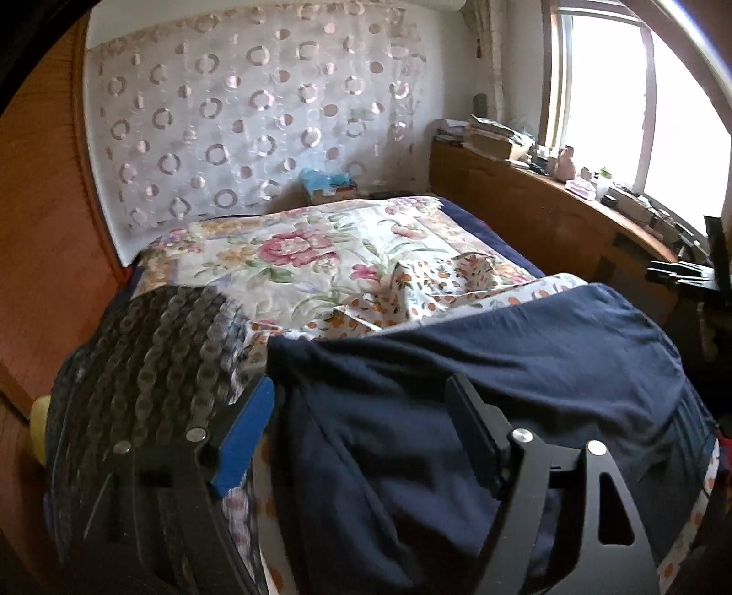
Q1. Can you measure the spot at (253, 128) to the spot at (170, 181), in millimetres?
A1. About 589 mm.

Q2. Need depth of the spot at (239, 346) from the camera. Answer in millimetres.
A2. About 185 mm.

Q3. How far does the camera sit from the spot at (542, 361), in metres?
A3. About 0.245 m.

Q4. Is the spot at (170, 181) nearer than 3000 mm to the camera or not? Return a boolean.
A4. True

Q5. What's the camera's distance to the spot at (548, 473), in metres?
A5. About 0.052 m.

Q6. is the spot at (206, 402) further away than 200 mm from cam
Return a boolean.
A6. False

